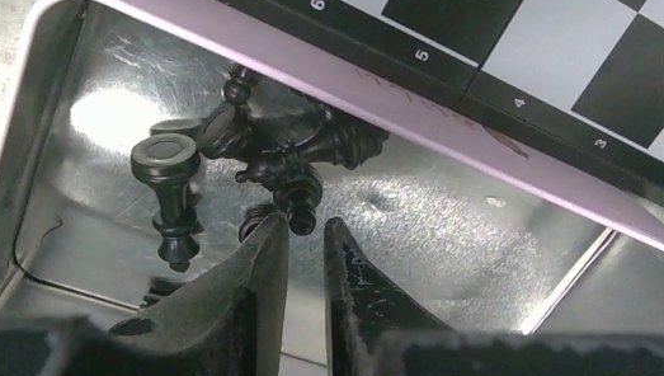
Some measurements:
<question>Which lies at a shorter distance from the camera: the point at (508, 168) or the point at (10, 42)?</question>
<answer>the point at (508, 168)</answer>
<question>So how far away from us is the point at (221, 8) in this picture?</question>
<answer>132 millimeters</answer>
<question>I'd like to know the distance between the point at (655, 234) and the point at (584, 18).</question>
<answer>60 millimeters</answer>
